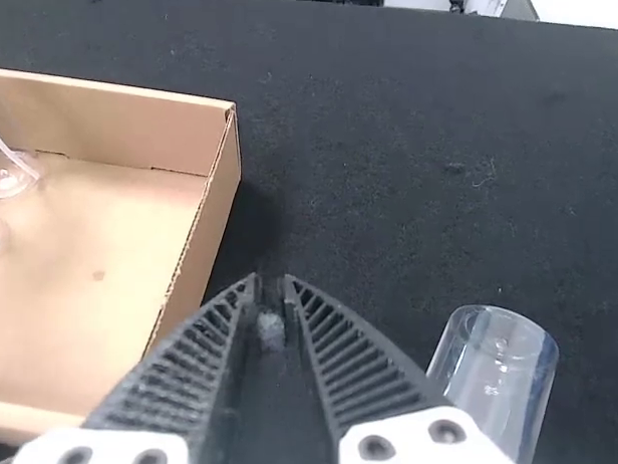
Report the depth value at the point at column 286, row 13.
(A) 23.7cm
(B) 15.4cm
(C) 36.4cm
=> C
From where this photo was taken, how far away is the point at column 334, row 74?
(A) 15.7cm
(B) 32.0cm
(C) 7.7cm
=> B
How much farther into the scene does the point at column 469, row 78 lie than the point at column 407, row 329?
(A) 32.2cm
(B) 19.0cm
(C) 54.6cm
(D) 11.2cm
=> D
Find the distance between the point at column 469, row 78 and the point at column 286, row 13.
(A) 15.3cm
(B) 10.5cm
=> A
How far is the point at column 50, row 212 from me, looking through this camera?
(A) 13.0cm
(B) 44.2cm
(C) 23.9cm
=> C
